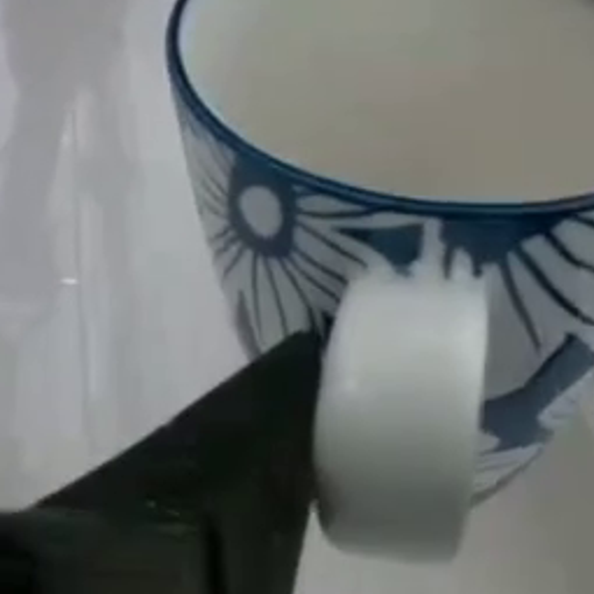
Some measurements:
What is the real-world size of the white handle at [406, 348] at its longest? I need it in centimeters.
That's around 3.5 centimeters.
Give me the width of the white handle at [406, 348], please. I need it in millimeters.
About 19 millimeters, judging by the image.
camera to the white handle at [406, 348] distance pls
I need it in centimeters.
Around 9.0 centimeters.
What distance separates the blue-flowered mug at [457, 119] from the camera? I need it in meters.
The blue-flowered mug at [457, 119] sits about 0.145 meters away.
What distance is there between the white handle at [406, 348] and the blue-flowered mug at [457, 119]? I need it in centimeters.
I'd say 6.6 centimeters.
